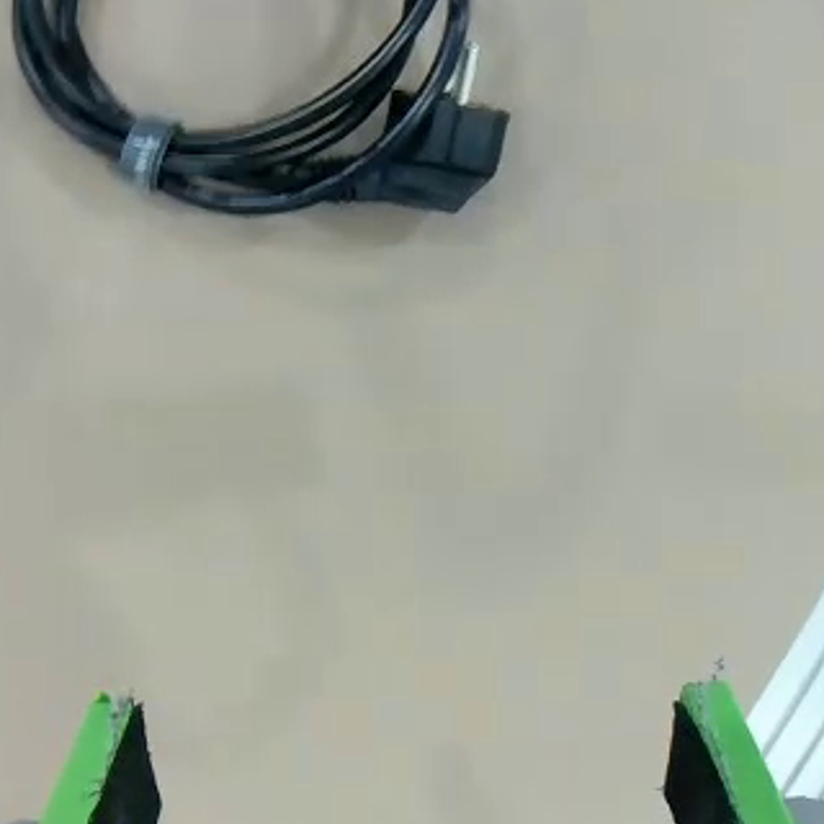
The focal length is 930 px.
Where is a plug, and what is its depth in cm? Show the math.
Position in the image: (446, 163)
Endpoints: (421, 127), (487, 181)
Apparent size = sqrt((487 - 421)**2 + (181 - 127)**2) = 85 px
True size ~ 2.6 cm
Distance from the camera = focal length * true size / apparent size = 930 * 2.6 / 85 = 28.4 cm
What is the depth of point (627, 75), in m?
0.311
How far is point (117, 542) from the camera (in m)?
0.270
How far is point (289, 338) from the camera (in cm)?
28.3
